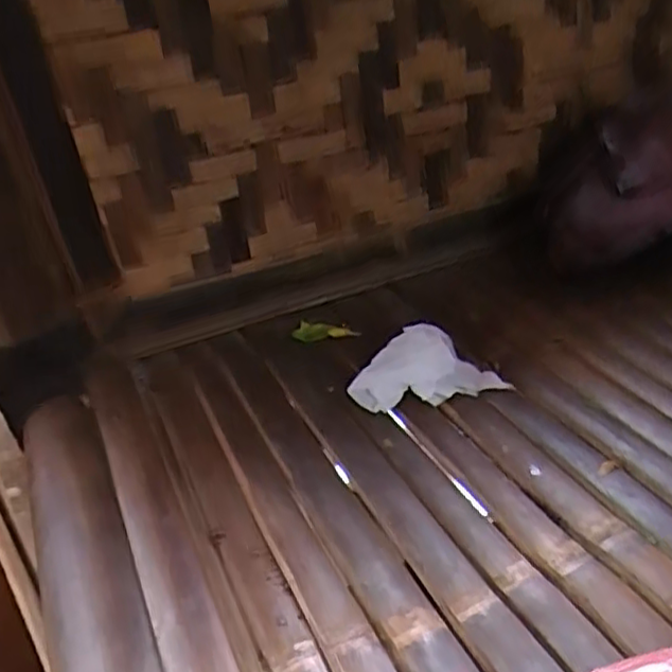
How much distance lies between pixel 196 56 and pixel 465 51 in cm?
24.7

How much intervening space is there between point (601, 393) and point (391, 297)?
239 mm

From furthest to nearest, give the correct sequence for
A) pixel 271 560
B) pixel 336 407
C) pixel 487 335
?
1. pixel 487 335
2. pixel 336 407
3. pixel 271 560

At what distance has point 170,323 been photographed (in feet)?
2.013

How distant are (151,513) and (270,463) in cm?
7.9

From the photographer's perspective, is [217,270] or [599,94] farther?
[599,94]

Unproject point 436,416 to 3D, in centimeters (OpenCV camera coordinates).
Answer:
(7.0, 5.6, 49.4)

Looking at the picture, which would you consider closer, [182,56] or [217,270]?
[182,56]

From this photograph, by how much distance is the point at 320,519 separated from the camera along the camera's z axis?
416mm

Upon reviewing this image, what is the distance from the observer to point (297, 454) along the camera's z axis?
0.463m

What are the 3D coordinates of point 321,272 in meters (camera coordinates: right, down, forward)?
(-0.013, -0.059, 0.659)

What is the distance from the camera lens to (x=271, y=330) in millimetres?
628

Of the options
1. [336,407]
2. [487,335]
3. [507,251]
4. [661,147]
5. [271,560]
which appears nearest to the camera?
[271,560]

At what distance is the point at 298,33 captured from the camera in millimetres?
560

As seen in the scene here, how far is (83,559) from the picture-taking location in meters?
0.407

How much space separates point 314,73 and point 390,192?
0.452 feet

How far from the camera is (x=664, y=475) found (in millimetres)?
417

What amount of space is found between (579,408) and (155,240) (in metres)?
0.360

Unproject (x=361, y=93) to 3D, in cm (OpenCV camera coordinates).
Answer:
(2.2, -20.8, 60.6)

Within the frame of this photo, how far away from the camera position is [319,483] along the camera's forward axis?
44.3 cm

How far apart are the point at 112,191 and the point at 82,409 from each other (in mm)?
170

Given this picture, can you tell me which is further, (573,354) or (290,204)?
(290,204)

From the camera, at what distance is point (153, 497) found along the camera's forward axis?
43.9cm
